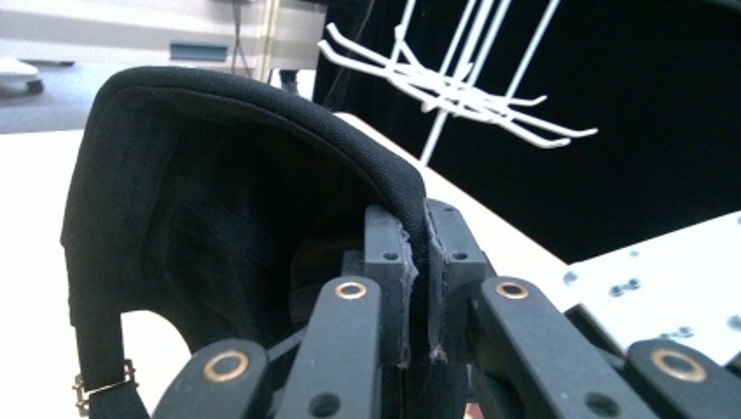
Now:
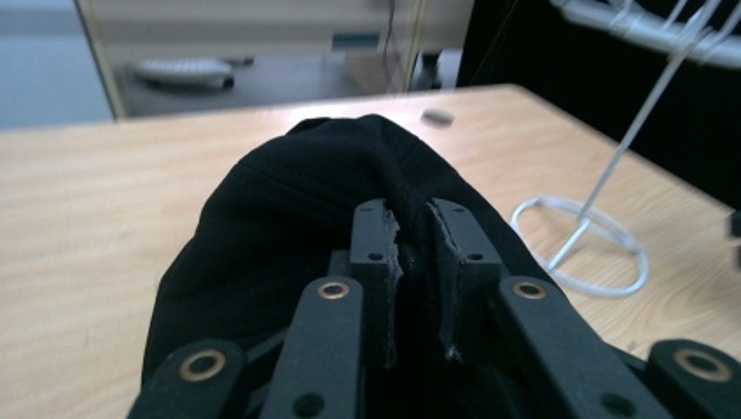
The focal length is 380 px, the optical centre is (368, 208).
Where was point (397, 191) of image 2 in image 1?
moved
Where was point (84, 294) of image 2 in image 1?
out of view
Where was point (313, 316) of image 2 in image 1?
on the gripper
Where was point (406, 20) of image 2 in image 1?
[255, 35]
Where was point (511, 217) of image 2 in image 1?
hidden
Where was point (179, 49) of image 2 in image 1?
out of view
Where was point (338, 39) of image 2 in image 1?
[177, 47]
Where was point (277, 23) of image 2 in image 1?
[94, 23]
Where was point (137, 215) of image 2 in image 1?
out of view
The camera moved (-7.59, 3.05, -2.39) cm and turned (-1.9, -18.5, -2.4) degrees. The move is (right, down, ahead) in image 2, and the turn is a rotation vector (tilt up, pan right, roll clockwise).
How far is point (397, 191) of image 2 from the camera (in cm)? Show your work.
Same point in image 1: it moved, so can't triangulate
Depth by eye ≈ 13.3 cm
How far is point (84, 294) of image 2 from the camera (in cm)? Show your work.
Same point in image 1: out of view, so can't triangulate
Depth by eye ≈ 26.4 cm
